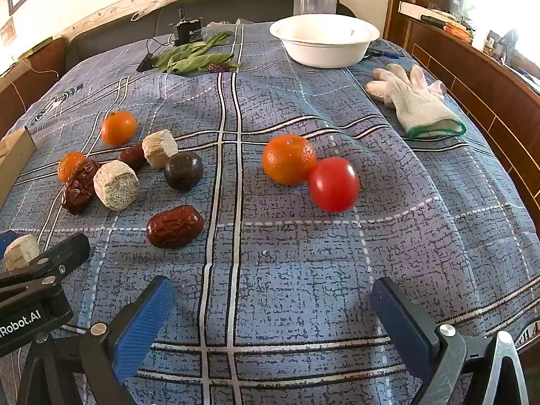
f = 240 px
To grasp the tomato seen at <333, 180>, what opening width is needed, in millimeters? Number only. 29
Tell me the distance from the viewpoint to the tomato seen at <333, 180>. (in millimeters) Number only. 124
